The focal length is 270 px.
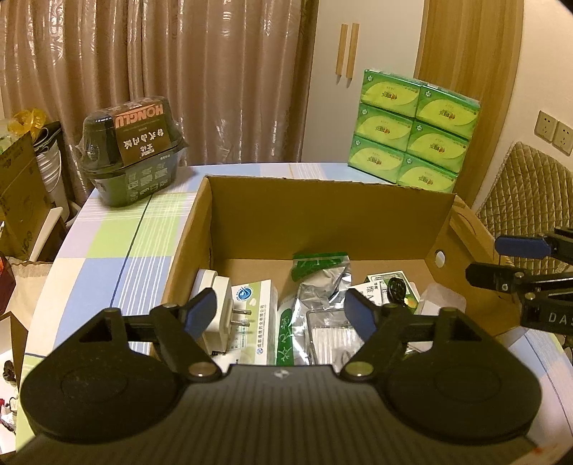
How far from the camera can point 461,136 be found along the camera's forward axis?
0.43 metres

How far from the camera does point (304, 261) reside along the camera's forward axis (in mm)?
341

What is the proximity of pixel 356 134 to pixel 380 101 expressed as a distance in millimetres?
99

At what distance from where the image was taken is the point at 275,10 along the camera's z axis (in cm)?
94.9

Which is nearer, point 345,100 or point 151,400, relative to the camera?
point 151,400

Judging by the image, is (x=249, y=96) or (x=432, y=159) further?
(x=249, y=96)

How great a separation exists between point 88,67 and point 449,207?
4.791 ft

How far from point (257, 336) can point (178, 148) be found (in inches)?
14.43

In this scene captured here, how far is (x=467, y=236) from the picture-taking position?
27.7cm

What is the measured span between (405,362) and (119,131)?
43.6 cm

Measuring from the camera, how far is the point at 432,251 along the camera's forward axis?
14.19 inches

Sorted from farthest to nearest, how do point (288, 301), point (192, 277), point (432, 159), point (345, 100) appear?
point (345, 100)
point (432, 159)
point (288, 301)
point (192, 277)

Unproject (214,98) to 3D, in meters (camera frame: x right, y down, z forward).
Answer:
(-0.341, -0.647, 1.196)

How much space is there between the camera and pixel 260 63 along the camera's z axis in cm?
111.6

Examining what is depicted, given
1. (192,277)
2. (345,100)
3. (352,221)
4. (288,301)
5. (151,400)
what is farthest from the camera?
(345,100)

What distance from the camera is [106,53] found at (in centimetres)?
83.5

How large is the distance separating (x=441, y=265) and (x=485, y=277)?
0.18m

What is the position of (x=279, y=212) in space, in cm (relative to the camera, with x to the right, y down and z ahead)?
(-0.3, -1.7, 30.8)

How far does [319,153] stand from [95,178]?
3.230ft

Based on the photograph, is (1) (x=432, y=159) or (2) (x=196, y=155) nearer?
(1) (x=432, y=159)

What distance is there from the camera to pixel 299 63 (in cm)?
115.2

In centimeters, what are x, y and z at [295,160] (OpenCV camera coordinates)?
(7.8, -38.7, 150.0)

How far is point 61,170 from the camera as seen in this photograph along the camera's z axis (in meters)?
1.00
